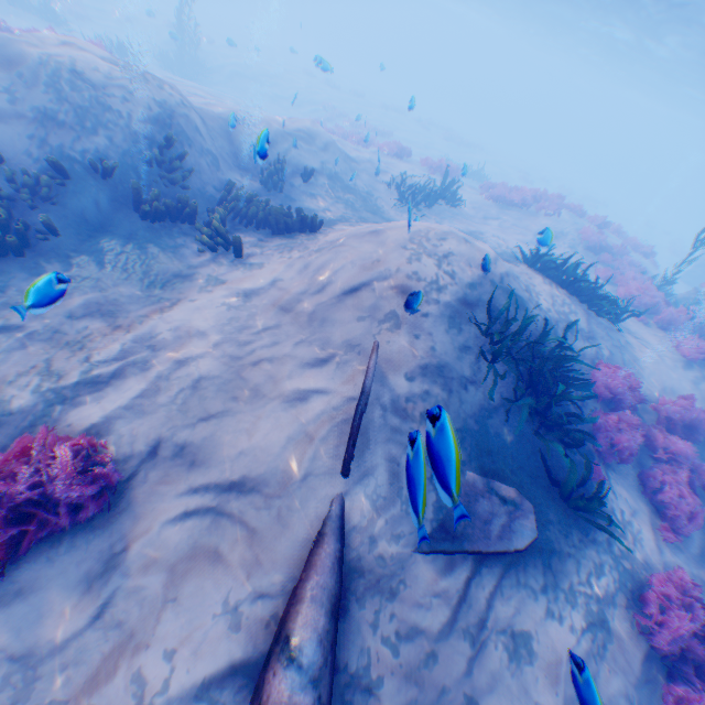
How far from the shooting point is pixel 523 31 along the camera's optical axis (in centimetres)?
4872

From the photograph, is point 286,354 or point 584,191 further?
point 584,191

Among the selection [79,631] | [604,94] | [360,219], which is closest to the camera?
[79,631]

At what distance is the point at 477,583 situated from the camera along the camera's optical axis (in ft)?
14.6

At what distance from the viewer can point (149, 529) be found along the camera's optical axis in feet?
13.2

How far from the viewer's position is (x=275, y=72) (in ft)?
111

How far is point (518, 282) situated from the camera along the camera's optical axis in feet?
25.1

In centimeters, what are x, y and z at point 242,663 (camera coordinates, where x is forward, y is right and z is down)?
(364, -113, 321)

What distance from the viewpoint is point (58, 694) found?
3.25m

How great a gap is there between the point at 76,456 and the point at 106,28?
1436 inches

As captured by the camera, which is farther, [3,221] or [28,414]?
[3,221]

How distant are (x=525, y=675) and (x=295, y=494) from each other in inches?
136

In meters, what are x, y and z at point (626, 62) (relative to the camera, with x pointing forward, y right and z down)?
(39.03, 30.31, -32.14)

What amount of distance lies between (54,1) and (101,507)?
36.1 m

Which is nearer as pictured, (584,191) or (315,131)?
(315,131)

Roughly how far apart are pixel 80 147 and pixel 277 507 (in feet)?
27.6

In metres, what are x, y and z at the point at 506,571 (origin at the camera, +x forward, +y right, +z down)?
(4.65, 2.03, 2.89)

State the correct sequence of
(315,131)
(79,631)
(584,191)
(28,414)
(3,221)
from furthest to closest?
(584,191) > (315,131) > (3,221) > (28,414) > (79,631)

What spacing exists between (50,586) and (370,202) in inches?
524

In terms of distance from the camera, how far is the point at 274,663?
3.45m

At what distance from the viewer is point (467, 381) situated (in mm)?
5879

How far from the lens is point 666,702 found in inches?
179

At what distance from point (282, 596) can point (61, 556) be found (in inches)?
95.2
